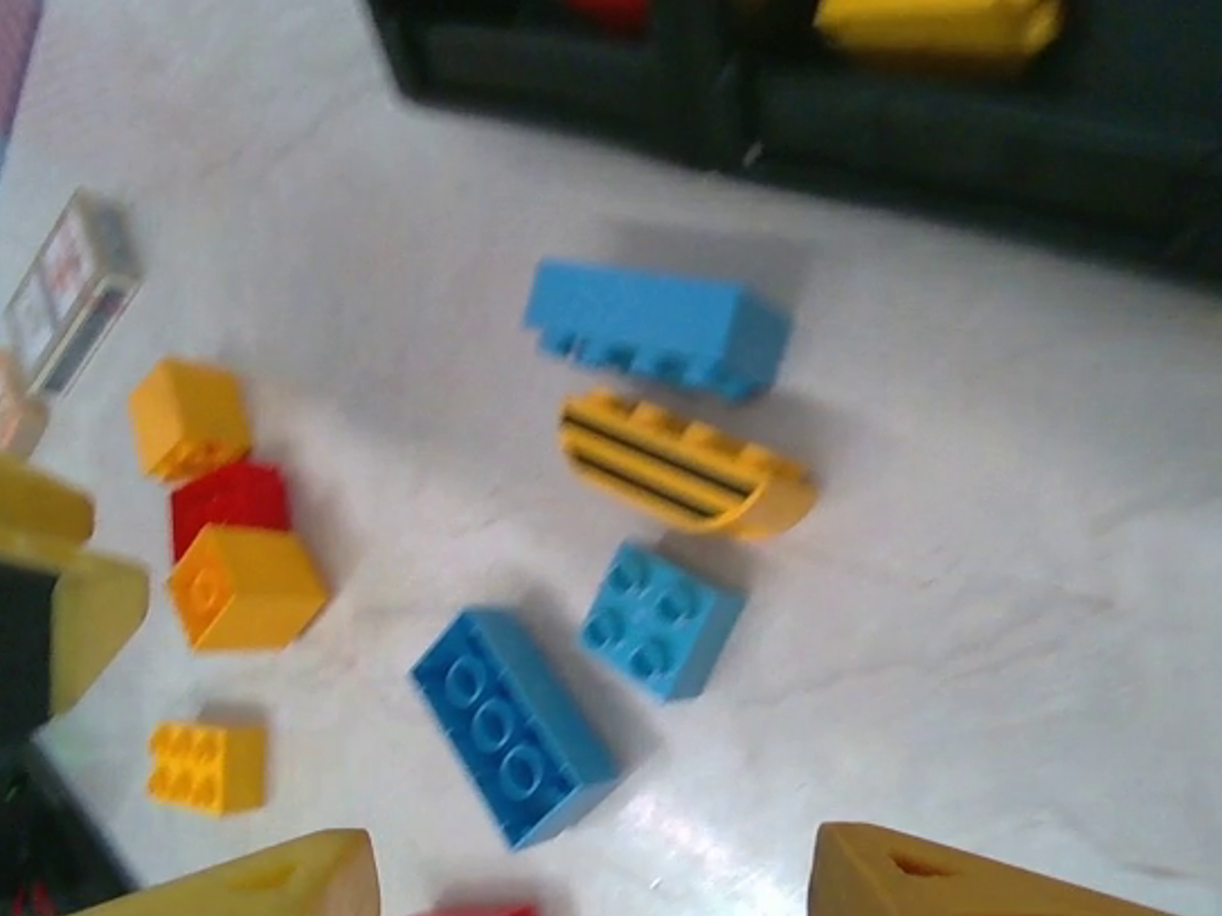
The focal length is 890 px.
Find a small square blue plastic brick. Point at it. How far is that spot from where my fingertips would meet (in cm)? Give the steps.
Where the fingertips would meet: at (591, 876), depth ≈ 9.3 cm
Small square blue plastic brick: at (660, 624), depth ≈ 22.3 cm
Ahead = object depth − fingertip depth = 22.3 − 9.3 = 13.0 cm
Right of the fingertips ≈ 2.0 cm
Down from the fingertips ≈ -1.5 cm
Distance = √(ahead² + right² + down²) = √(13.0² + 2.0² + (-1.5)²) = 13.2 cm
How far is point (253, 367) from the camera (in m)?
0.368
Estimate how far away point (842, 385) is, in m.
0.222
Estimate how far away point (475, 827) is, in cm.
28.1
